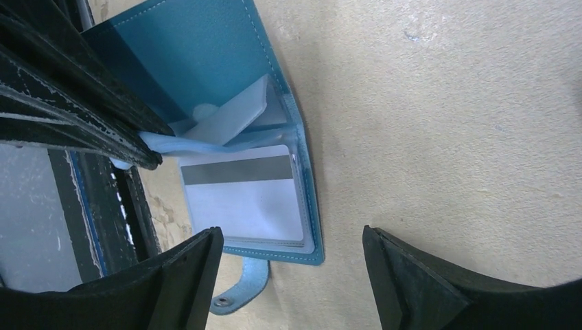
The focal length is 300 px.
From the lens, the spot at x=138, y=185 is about 26.5 cm away.
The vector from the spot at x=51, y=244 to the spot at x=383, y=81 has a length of 42.4 cm.
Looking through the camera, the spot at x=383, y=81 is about 14.6 cm away.
